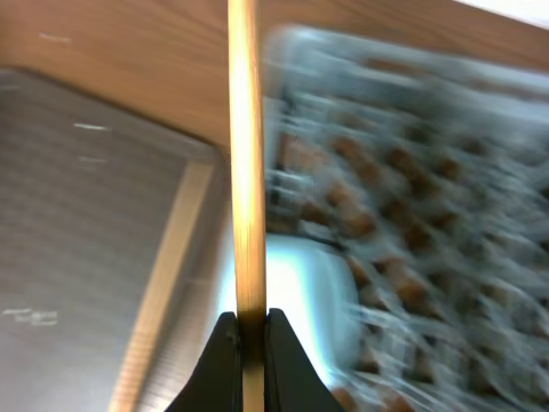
**Question:** Say which is more distant from the camera: pixel x=295, y=266 or pixel x=546, y=359.
**Answer:** Pixel x=546, y=359 is deeper.

**Question:** Find the depth of pixel x=498, y=286.
**Answer:** Estimated at 360 millimeters.

**Question:** Say the depth of pixel x=382, y=32.
**Answer:** That's 425 millimeters.

**Question:** What's the distance to pixel x=86, y=262 from the camera position?
**Answer:** 339 millimeters.

**Question:** What's the depth of pixel x=400, y=280 in this frame?
**Answer:** About 357 millimeters from the camera.

